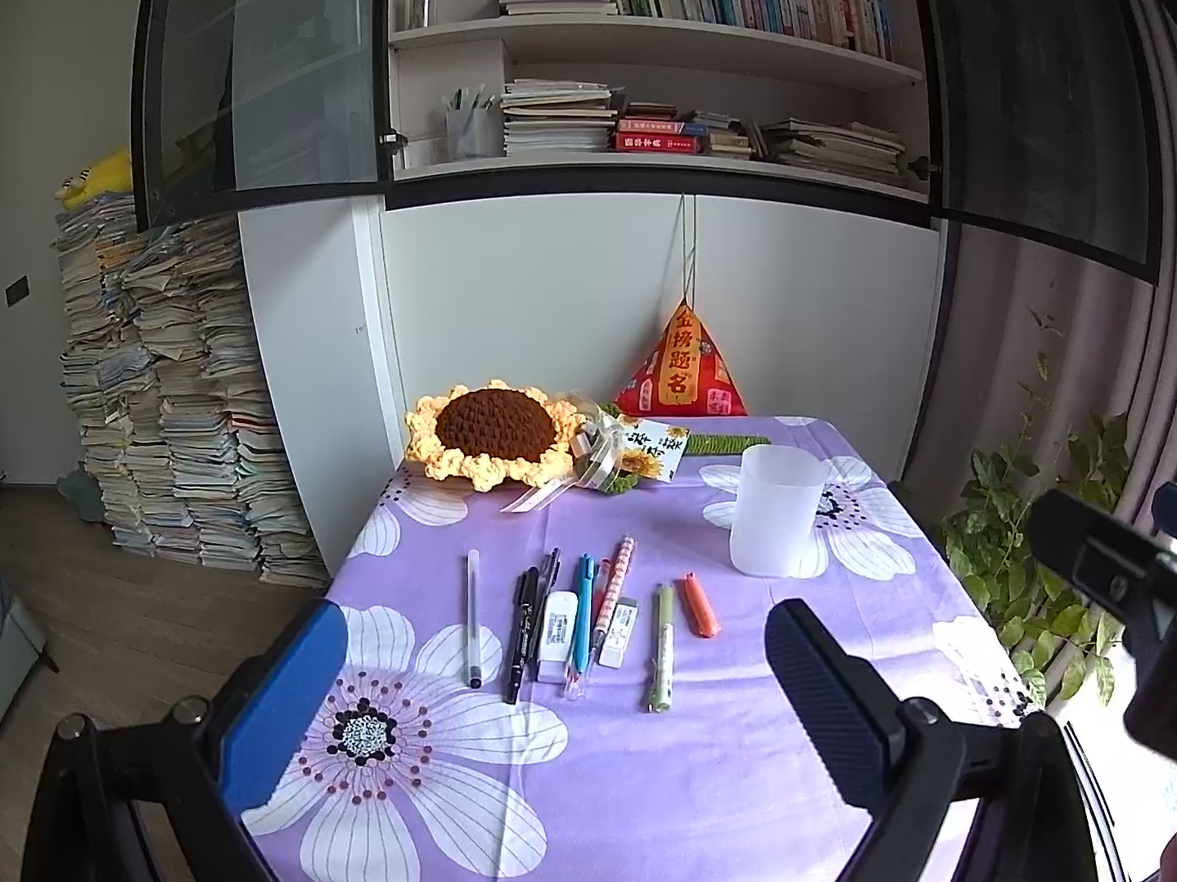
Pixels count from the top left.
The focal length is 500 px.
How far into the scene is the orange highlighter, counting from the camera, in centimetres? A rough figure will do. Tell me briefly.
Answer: Around 37 centimetres.
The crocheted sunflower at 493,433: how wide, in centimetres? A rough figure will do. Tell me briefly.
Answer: About 19 centimetres across.
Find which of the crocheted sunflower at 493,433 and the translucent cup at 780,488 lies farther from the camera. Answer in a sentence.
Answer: The crocheted sunflower is more distant.
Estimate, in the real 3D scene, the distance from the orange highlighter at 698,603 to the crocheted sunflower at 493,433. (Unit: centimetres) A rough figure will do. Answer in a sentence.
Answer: They're about 27 centimetres apart.
